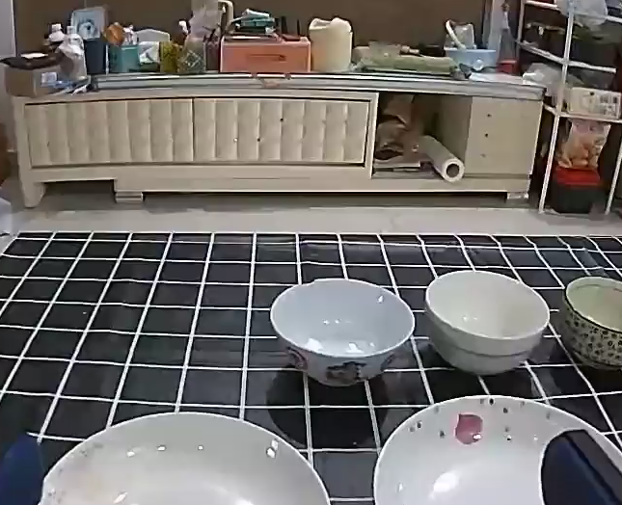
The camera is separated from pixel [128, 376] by 0.47 m.
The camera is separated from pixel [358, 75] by 1.75 m.
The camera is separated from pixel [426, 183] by 1.93 m.
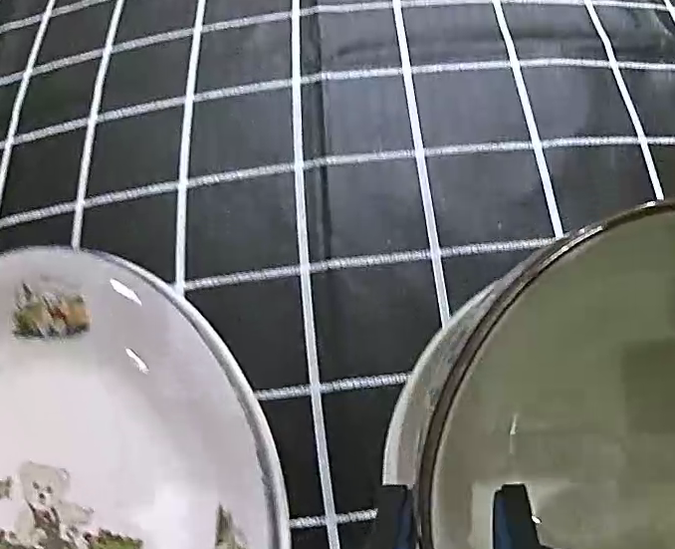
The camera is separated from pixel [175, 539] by 0.18 m.
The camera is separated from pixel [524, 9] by 0.28 m.
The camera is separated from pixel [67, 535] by 0.18 m.
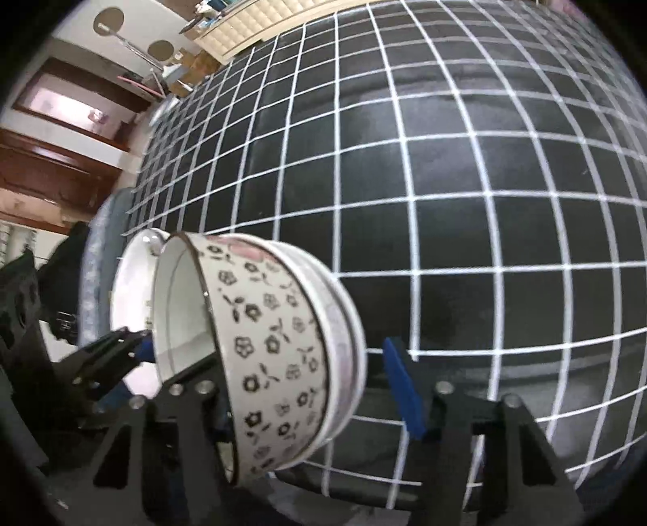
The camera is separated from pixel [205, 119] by 0.28 m.
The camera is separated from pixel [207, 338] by 0.14 m.
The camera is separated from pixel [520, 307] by 0.11 m.
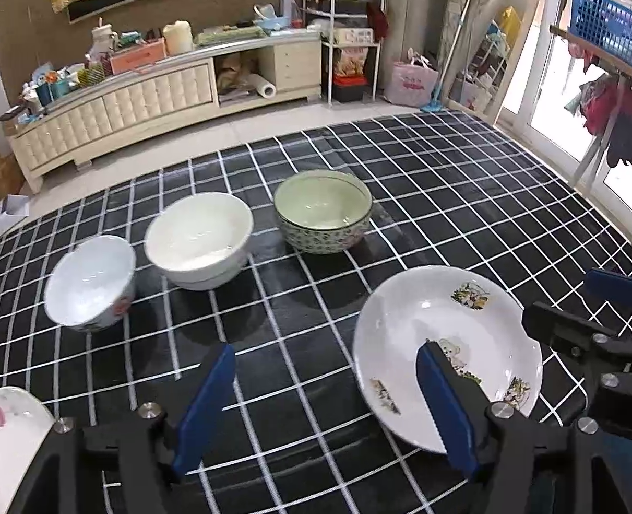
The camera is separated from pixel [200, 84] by 1.34 m.
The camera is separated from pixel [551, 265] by 0.34 m.
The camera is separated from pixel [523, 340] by 0.25 m.
